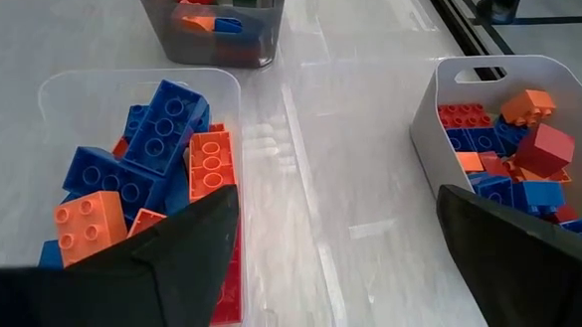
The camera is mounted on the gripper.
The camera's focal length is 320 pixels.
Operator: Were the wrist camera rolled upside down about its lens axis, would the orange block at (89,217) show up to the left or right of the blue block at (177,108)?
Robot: Right.
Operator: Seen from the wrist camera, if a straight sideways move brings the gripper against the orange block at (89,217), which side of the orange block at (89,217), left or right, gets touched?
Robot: Right.
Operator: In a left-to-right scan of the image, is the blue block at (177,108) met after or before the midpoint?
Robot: Before.
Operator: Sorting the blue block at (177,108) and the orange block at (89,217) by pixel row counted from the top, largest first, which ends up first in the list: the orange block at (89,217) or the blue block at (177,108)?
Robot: The orange block.
